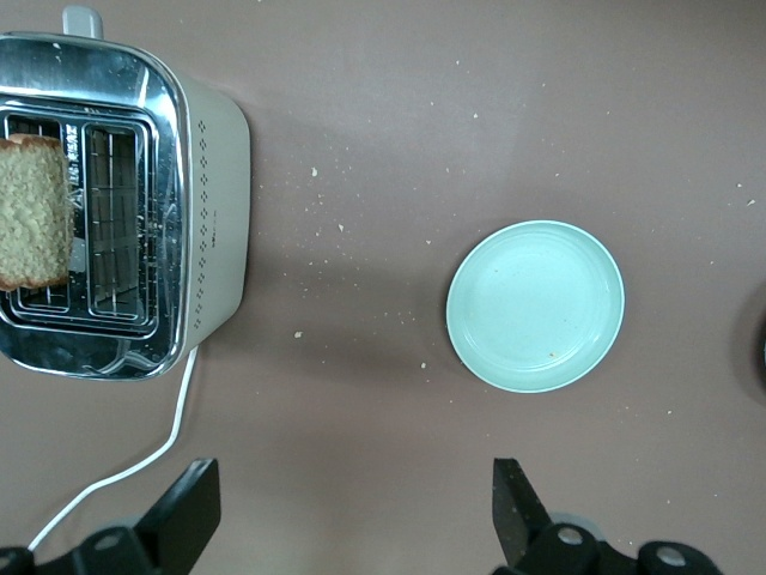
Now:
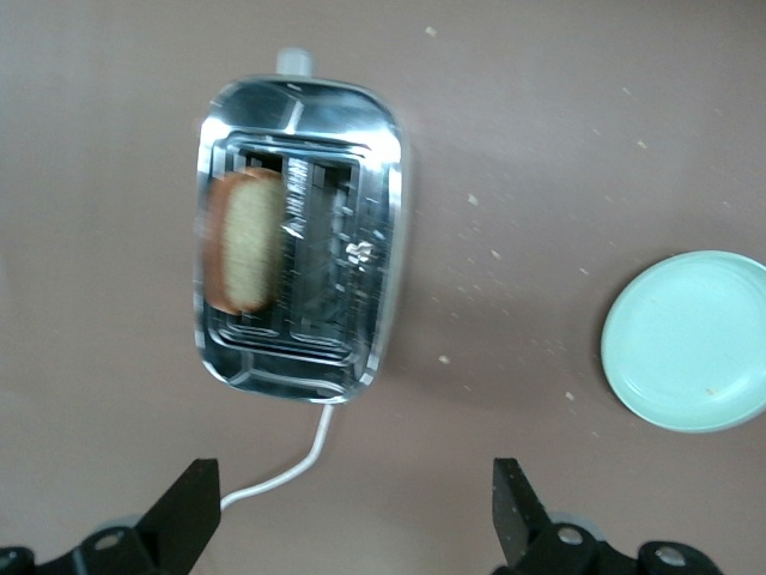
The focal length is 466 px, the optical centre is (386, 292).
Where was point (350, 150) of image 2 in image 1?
[130, 116]
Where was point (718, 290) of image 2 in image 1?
[554, 258]
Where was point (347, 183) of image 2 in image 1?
[135, 152]
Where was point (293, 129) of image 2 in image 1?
[64, 93]
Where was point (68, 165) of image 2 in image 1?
out of view
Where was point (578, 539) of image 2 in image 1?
on the gripper
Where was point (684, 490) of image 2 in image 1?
[534, 449]
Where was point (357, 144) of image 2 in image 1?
[136, 110]
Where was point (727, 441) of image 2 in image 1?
[570, 401]
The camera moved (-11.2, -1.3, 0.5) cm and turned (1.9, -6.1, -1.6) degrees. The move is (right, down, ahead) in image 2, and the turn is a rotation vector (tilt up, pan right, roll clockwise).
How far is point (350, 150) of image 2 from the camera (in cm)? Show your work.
In image 1: (130, 116)
Lens distortion: small
Without the rotation = (130, 116) rotated by (-1.9, 6.1, 1.6) degrees = (198, 136)
Shift in x = 198 - 350 = -152 px
Pixels from centre = 198 - 386 = -188 px
Depth = (focal length × move right - pixels from centre × move ahead) / shift = (466 × (-11.2) - (-188) × 0.5) / (-152) = (-5219.2 - (-94)) / (-152) = -5125.2 / (-152) = 33.7 cm
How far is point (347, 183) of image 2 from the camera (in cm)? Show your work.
In image 1: (135, 152)
Lens distortion: small
Without the rotation = (135, 152) rotated by (-1.9, 6.1, 1.6) degrees = (201, 169)
Shift in x = 201 - 347 = -146 px
Pixels from centre = 201 - 386 = -185 px
Depth = (focal length × move right - pixels from centre × move ahead) / shift = (466 × (-11.2) - (-185) × 0.5) / (-146) = (-5219.2 - (-92.5)) / (-146) = -5126.7 / (-146) = 35.1 cm
